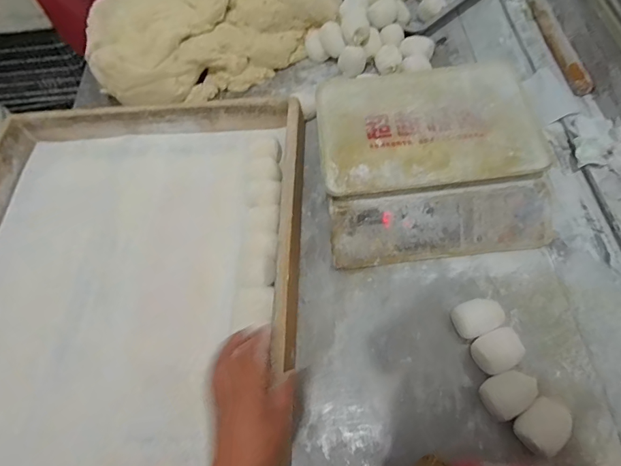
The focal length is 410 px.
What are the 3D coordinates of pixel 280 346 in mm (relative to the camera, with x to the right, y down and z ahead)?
(-36, 141, 510)

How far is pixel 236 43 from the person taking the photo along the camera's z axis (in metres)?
0.81

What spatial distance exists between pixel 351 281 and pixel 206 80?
53.0 centimetres

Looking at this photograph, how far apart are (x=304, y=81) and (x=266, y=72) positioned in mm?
81

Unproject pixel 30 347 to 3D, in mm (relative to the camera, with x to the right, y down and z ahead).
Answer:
(-405, 167, 629)

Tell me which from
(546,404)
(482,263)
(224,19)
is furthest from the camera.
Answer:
(224,19)

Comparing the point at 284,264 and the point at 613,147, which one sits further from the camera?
the point at 613,147

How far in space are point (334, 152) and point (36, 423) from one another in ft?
1.83

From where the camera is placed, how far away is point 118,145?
80.1 centimetres

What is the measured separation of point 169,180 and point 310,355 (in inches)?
15.83

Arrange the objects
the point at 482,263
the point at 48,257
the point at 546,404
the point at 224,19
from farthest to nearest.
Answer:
the point at 224,19, the point at 48,257, the point at 482,263, the point at 546,404

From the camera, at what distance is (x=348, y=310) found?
0.60 meters

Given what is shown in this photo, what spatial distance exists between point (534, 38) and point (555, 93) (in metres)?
0.15

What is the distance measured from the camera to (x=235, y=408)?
16.26 inches

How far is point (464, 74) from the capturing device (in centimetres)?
65.4

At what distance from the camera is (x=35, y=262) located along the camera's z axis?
69.8 cm

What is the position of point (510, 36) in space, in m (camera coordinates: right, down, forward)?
(0.428, -0.420, 0.840)

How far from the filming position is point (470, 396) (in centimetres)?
51.7

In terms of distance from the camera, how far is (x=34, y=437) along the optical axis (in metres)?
0.57

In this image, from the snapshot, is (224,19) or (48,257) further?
(224,19)

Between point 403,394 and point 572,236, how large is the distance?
365mm

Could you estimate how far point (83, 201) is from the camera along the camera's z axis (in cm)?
75.5
